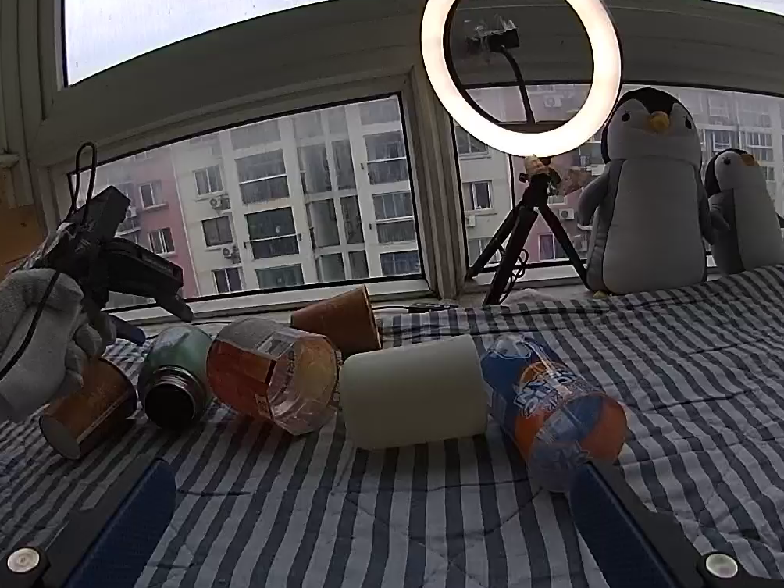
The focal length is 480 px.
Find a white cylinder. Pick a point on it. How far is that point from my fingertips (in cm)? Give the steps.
Where the fingertips would meet: at (372, 453), depth ≈ 12.9 cm
White cylinder: at (414, 393), depth ≈ 32.4 cm
Forward = object depth - fingertip depth = 32.4 - 12.9 = 19.5 cm
Right of the fingertips ≈ 3.0 cm
Down from the fingertips ≈ 1.3 cm
Distance = √(forward² + right² + down²) = √(19.5² + 3.0² + 1.3²) = 19.8 cm
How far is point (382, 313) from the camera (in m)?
0.709
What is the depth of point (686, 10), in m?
0.519
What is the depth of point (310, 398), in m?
0.380
